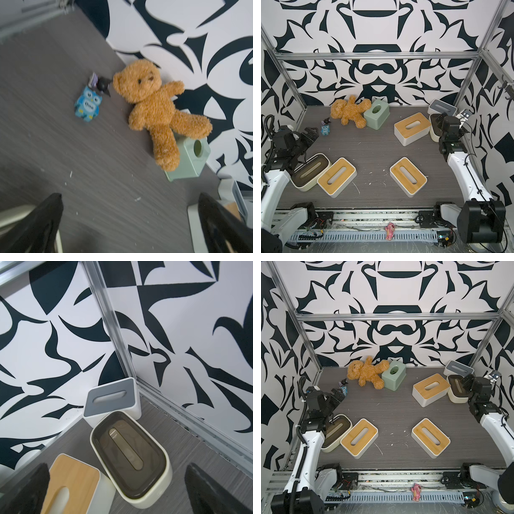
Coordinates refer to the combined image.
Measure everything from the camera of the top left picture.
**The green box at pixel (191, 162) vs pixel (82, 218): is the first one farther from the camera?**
yes

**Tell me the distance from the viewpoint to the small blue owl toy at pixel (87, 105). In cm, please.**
32.2 cm

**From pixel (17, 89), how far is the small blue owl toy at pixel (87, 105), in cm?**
13.2 cm

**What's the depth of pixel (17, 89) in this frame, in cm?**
26.2 cm

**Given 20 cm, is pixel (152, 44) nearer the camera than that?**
no

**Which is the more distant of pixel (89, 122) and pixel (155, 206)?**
pixel (155, 206)

